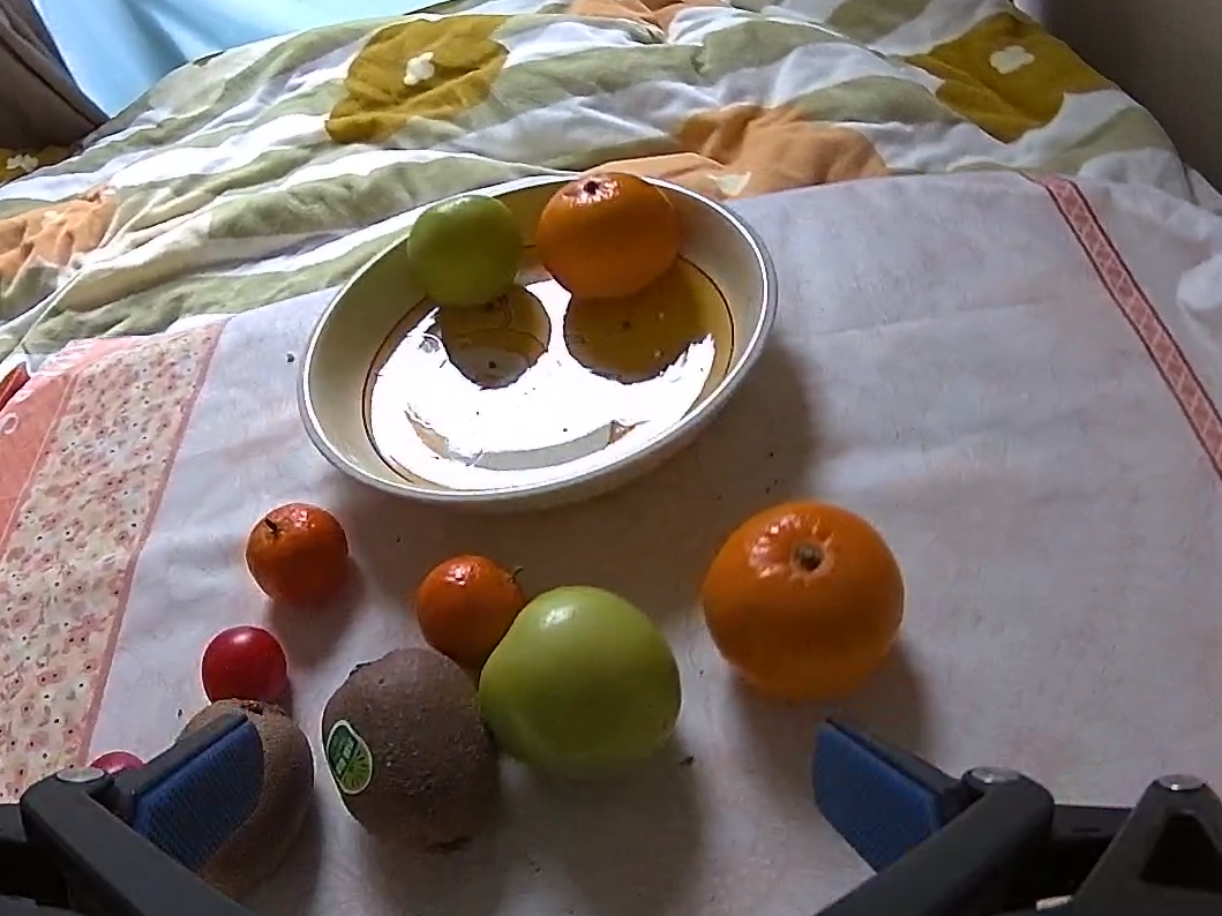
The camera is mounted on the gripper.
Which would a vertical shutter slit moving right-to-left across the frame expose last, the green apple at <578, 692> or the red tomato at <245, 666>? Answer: the red tomato
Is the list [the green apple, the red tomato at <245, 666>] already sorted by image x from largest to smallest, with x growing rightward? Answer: yes
